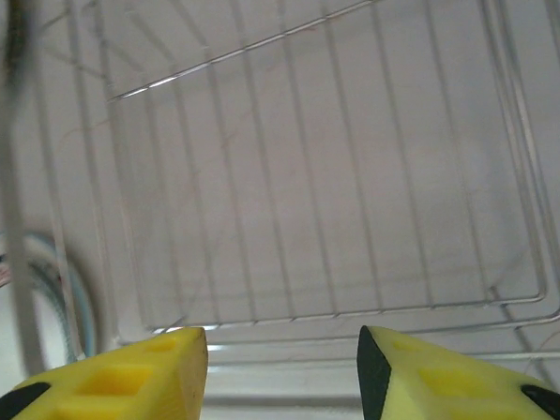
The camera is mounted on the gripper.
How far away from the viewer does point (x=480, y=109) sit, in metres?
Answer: ~0.229 m
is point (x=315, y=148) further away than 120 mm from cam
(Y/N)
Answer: Y
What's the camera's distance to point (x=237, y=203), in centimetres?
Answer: ~29.1 cm
